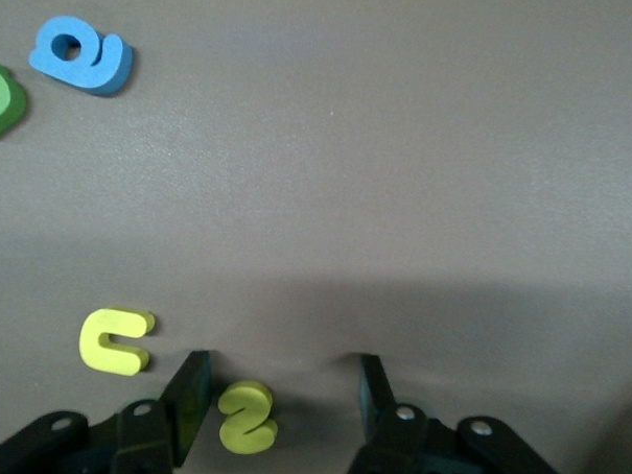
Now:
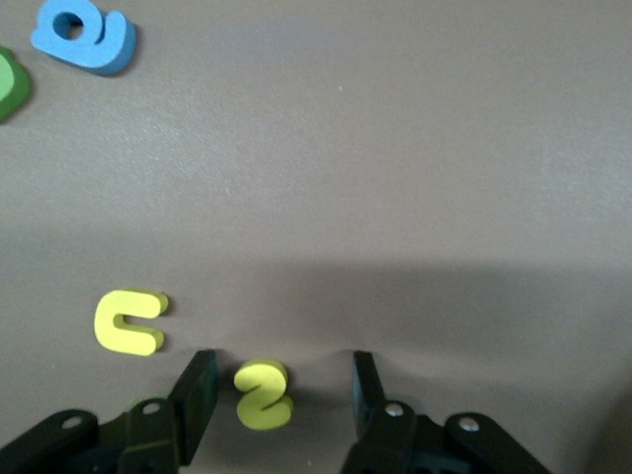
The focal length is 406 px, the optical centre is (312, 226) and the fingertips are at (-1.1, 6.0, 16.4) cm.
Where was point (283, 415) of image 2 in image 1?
[266, 439]
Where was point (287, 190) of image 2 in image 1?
[277, 212]
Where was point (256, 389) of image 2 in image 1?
[240, 413]
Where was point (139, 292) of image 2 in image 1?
[126, 311]
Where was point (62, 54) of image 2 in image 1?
[59, 74]
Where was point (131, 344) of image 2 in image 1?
[115, 363]
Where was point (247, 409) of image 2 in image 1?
[230, 432]
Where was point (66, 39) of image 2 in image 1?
[63, 59]
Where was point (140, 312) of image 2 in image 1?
[126, 331]
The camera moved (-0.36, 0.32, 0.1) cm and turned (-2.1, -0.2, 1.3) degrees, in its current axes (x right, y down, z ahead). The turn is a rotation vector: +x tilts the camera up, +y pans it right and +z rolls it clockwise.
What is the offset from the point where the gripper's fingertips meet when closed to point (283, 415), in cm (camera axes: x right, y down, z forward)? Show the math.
Match in image 1: (266, 439)
Lens distortion: small
Corrected for the turn = (266, 439) rotated by (2.1, 0.2, -1.3) degrees = (273, 421)
Shift in x = 273 − 283 = -10 px
Pixels from centre = 273 − 312 = -39 px
Depth = (focal length × move right − pixels from centre × move ahead) / shift = (406 × (-0.36) − (-39) × 0.1) / (-10) = (-146.16 − (-3.9)) / (-10) = -142.26 / (-10) = 14.2 cm
Right of the camera = (x − centre x) × depth / focal length = (283 − 312) × 14.2 / 406 = -1.0 cm
Down from the camera = (y − centre y) × depth / focal length = (415 − 226) × 14.2 / 406 = 6.6 cm
Offset = (right, down, depth) − fingertips = (-1.0, 6.6, 14.2) − (-1.1, 6.0, 16.4) = (0.1, 0.6, -2.2) cm
If I closed now, would that point be between the fingertips? yes
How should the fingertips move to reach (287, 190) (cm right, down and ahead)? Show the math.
Match in image 1: (277, 212)
Lens distortion: small
Corrected for the turn = (277, 212) rotated by (2.1, 0.2, -1.3) degrees = (278, 198)
Shift in x = 278 − 287 = -9 px, too small to triangulate
Depth ≈ 15.5 cm
Right of the camera = (x − centre x) × depth / focal length = (287 − 312) × 15.5 / 406 = -1.0 cm
Down from the camera = (y − centre y) × depth / focal length = (190 − 226) × 15.5 / 406 = -1.4 cm
Offset = (right, down, depth) − fingertips = (-1.0, -1.4, 15.5) − (-1.1, 6.0, 16.4) = (0.1, -7.4, -0.9) cm
If I closed now, would that point be between the fingertips? no
